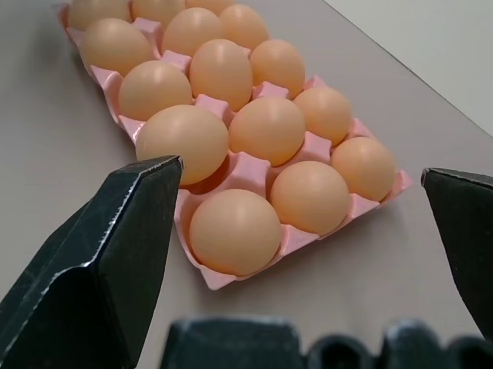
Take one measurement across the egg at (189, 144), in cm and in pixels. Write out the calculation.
Real size ≈ 4.2 cm
Opposite edges: (148, 120), (221, 163)
Apparent size = √((221 - 148)² + (163 - 120)²) = 85 px
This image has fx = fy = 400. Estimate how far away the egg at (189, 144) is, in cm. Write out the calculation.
Distance from the camera = focal length × real size / apparent size = 400 × 4.2 / 85 = 19.8 cm
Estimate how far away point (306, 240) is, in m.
0.191
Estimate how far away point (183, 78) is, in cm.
22.8
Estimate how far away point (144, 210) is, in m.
0.073
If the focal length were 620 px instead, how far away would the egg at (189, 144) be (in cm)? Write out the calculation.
Distance from the camera = focal length × real size / apparent size = 620 × 4.2 / 85 = 30.6 cm
